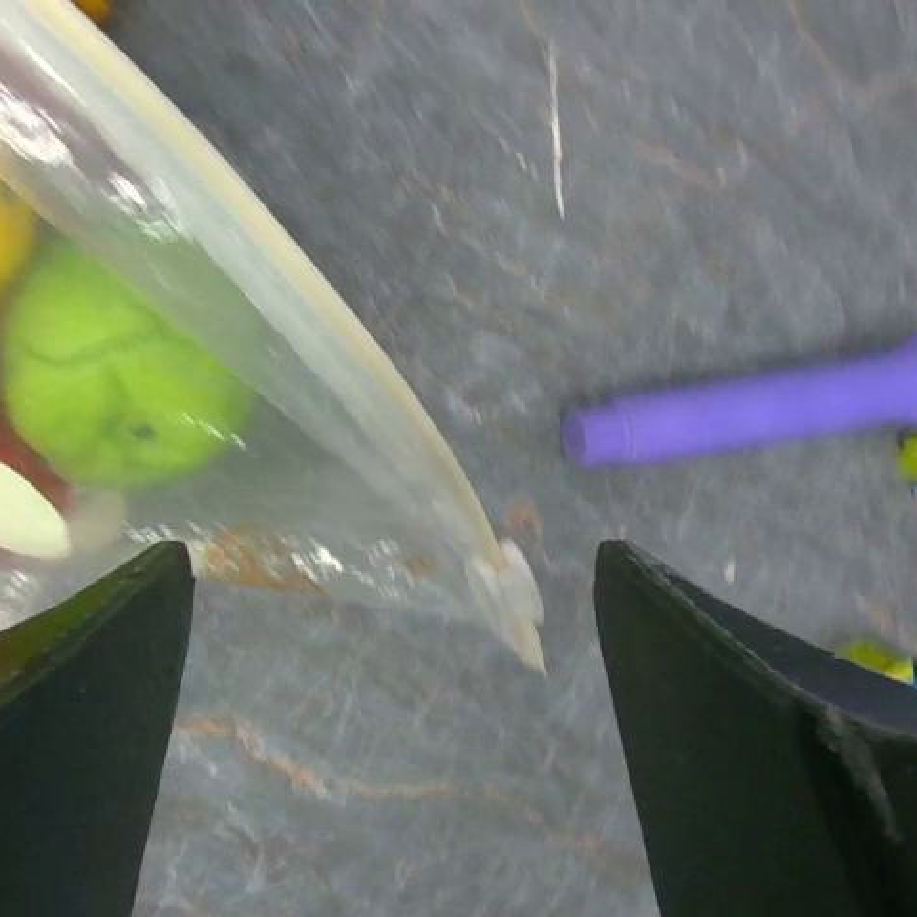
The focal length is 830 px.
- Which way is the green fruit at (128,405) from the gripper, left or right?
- Left.
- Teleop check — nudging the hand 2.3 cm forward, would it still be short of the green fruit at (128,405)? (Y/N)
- Y.
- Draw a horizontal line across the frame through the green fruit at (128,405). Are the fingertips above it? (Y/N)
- N.
